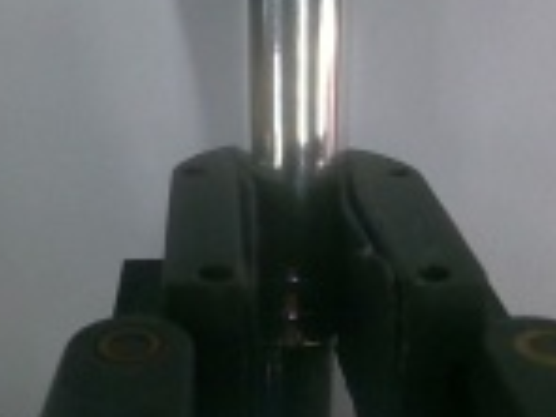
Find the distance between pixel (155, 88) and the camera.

Approx. 0.125 m.

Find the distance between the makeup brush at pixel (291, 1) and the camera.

Approx. 0.080 m.

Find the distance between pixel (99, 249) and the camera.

Approx. 0.126 m.

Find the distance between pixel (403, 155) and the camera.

Approx. 0.129 m.

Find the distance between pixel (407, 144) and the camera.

Approx. 0.129 m.

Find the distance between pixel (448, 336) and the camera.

Approx. 0.075 m.

